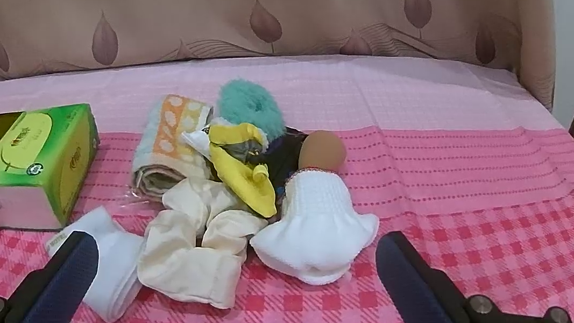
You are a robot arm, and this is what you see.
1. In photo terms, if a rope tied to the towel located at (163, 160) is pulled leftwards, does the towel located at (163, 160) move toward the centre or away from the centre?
Away from the centre.
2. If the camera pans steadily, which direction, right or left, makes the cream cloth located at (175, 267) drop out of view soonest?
Right.
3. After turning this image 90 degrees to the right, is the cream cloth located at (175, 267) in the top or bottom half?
Top.
